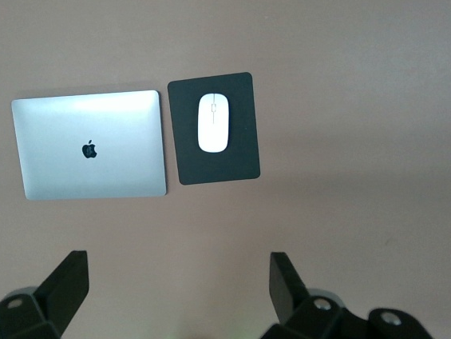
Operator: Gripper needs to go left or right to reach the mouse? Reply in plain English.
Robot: right
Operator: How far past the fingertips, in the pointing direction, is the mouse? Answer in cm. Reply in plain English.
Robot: 43.2 centimetres.
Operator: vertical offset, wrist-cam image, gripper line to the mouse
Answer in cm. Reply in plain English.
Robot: 11.0 centimetres up in the wrist view.
